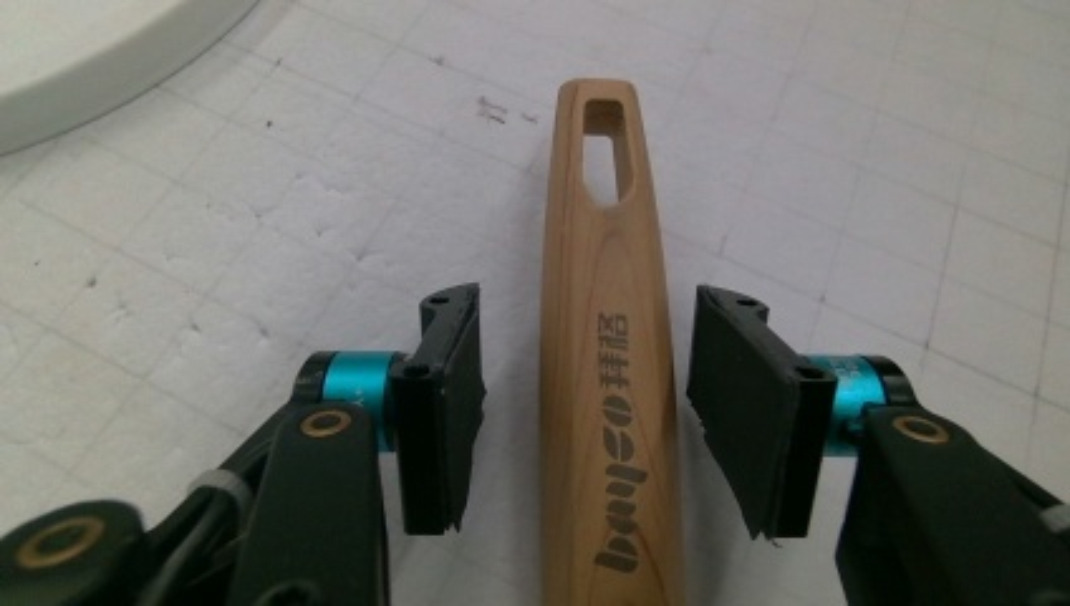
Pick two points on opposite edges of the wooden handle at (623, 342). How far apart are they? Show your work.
True size ≈ 2.1 cm
Opposite edges: (541, 342), (670, 342)
Size in pixels = 670 - 541 = 129 px
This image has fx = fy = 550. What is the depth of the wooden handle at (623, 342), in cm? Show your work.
Distance from the camera = focal length * true size / size in pixels = 550 * 2.1 / 129 = 9.0 cm
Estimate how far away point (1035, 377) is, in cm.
11.5
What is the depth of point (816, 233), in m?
0.125
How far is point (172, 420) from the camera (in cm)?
10.4
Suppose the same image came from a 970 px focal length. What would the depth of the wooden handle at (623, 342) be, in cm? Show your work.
Distance from the camera = focal length * true size / size in pixels = 970 * 2.1 / 129 = 15.8 cm
